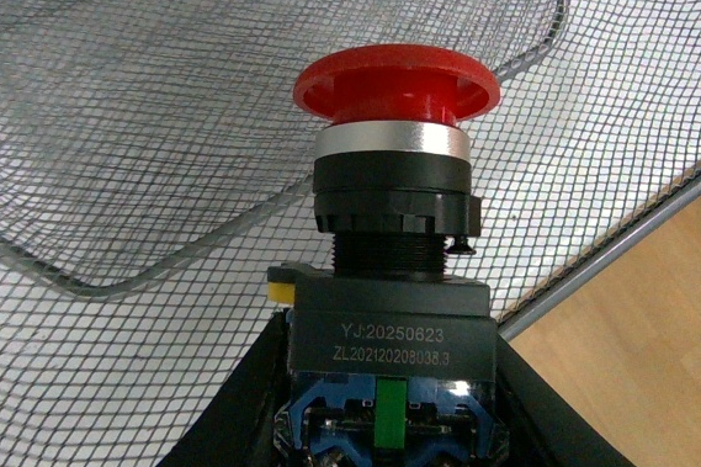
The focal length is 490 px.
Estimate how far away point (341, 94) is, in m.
0.08
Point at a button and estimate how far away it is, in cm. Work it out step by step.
Location: (396, 94)
Opposite edges: (296, 83), (498, 85)
Apparent size = √((498 - 296)² + (85 - 83)²) = 202 px
True size ≈ 3.3 cm
Depth = focal length · true size / apparent size = 490 · 3.3 / 202 = 8.0 cm
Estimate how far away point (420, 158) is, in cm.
7.8
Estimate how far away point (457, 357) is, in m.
0.07
